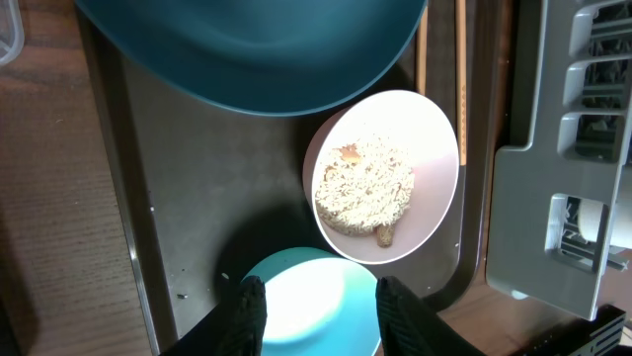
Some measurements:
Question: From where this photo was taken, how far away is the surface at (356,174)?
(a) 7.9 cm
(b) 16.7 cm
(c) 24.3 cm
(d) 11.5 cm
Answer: (c)

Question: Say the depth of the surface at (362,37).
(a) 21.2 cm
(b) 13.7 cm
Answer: (a)

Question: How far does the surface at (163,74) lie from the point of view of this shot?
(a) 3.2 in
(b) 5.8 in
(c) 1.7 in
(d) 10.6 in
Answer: (b)

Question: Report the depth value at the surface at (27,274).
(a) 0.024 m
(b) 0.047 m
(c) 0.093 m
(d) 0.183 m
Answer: (d)

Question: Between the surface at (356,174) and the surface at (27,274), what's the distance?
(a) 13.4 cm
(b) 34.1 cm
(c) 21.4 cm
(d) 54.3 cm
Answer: (c)

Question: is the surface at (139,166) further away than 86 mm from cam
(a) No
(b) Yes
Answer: (b)

